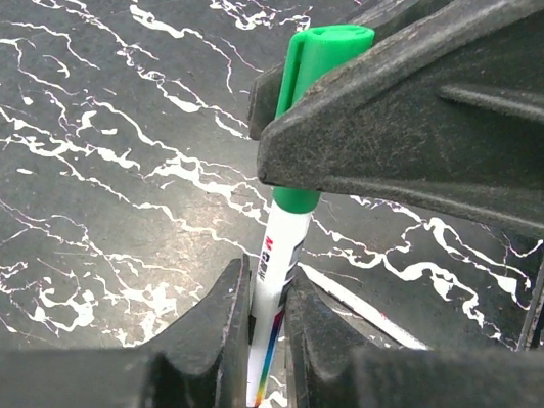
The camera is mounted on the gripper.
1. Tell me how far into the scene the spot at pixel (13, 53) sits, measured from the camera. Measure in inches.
roughly 14.1 in
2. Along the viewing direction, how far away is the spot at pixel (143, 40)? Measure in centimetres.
roughly 38.1 cm
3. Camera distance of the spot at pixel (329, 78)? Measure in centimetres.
roughly 7.9 cm
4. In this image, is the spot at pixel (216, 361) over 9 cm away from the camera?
no
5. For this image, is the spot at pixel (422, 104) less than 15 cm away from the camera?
yes
